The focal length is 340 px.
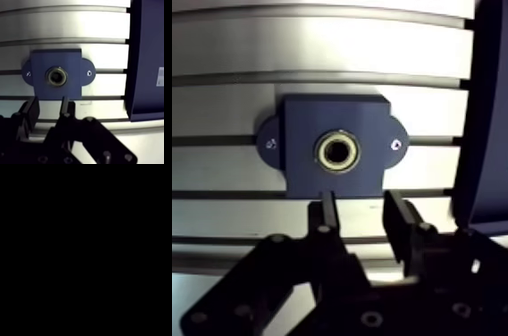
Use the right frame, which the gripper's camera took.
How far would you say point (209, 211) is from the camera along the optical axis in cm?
28.4

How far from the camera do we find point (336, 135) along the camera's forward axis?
24.1cm

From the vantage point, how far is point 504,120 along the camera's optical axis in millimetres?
275

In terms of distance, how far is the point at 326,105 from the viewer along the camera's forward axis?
233 mm

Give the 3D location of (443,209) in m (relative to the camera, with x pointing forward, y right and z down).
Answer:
(0.313, 0.099, 0.039)

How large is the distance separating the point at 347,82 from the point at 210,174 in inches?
5.26

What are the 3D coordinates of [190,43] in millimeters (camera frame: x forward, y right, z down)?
(223, -108, -93)

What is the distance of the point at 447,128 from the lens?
0.278 metres

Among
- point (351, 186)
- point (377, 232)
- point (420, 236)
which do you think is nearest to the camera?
point (420, 236)

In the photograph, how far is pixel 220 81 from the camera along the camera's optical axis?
245mm

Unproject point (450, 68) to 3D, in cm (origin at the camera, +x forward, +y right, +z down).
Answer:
(25.7, 9.0, -7.8)

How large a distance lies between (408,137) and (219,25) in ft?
0.546

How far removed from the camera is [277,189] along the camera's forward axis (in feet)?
0.926

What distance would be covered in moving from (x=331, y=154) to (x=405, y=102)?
0.243 ft

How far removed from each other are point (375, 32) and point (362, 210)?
15.1 centimetres

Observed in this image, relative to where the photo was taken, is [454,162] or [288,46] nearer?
[288,46]

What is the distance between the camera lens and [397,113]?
26.8 centimetres

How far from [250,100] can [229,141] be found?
0.040m

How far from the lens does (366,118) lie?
9.46 inches

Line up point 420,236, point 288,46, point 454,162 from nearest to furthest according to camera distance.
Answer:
point 420,236, point 288,46, point 454,162

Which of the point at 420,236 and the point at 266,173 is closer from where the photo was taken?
the point at 420,236

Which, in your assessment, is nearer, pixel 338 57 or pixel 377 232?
pixel 338 57

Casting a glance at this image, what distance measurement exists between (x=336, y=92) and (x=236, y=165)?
0.100 metres
